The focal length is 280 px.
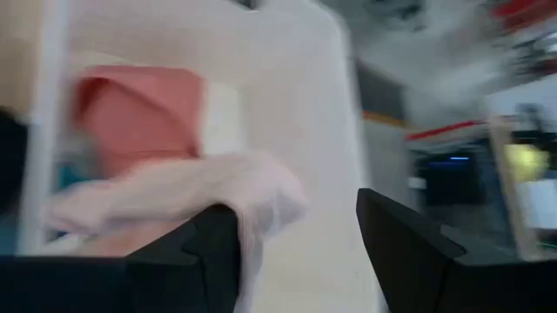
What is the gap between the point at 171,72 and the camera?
1.105 feet

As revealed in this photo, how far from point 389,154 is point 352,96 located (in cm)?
221.9

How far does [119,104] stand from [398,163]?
8.218 ft

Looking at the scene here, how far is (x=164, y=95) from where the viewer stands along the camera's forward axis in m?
0.309

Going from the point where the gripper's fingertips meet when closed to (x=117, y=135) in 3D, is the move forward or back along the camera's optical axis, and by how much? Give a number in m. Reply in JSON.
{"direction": "forward", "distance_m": 0.177}

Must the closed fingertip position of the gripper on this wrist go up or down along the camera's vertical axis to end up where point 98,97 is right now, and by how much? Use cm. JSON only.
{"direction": "up", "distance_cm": 7.7}

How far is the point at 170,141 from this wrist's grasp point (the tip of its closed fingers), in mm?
254

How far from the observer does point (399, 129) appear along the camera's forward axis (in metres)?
2.595

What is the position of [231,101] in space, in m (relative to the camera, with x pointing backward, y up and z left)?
(-0.489, 0.097, 0.078)

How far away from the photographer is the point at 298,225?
0.411 meters

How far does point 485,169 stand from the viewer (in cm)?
235.1

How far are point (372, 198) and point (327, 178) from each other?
29.0 centimetres

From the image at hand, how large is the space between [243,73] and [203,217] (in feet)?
1.323

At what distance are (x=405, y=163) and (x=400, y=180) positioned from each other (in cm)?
19.3

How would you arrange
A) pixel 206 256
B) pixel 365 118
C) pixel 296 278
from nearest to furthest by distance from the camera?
1. pixel 206 256
2. pixel 296 278
3. pixel 365 118

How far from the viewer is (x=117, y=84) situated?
0.279 meters

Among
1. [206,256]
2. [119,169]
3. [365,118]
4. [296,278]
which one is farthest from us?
[365,118]

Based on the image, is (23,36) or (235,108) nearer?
(23,36)

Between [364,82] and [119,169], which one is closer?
[119,169]

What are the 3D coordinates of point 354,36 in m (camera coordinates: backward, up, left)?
(-2.405, 1.033, -0.667)

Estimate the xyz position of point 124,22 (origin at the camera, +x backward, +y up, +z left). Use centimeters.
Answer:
(-32.0, 15.5, 17.5)

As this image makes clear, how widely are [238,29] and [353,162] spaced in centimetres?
22.2

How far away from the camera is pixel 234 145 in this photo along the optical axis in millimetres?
479

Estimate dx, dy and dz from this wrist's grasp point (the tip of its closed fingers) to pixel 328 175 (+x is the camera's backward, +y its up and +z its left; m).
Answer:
(-0.270, -0.006, -0.059)

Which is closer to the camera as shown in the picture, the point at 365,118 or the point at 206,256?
the point at 206,256

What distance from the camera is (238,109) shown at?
49.6cm

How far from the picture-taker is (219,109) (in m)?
0.470
